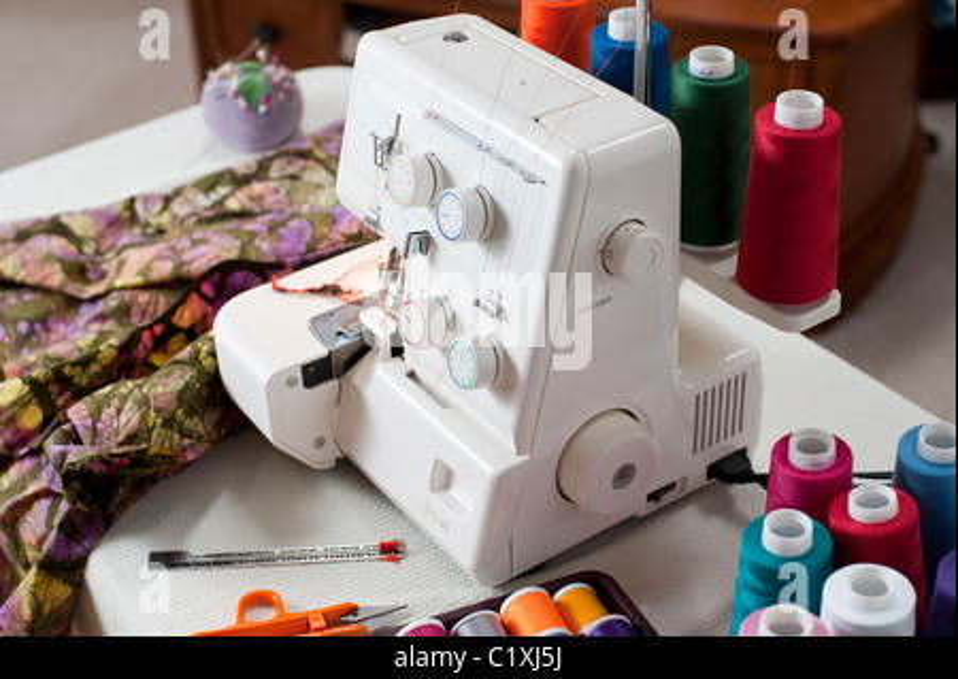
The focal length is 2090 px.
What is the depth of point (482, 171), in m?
1.22
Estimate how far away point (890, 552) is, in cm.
107.8
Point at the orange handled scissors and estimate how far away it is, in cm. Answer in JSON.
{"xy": [299, 620], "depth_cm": 124.2}
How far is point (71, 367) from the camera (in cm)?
139.5
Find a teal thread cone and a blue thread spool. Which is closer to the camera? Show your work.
Teal thread cone: at (712, 152), depth ~ 125.2 cm
Blue thread spool: at (782, 565), depth ~ 109.2 cm
Compare the depths: 109.2 < 125.2
Closer: blue thread spool
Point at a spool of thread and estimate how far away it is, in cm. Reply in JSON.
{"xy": [793, 203], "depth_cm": 118.8}
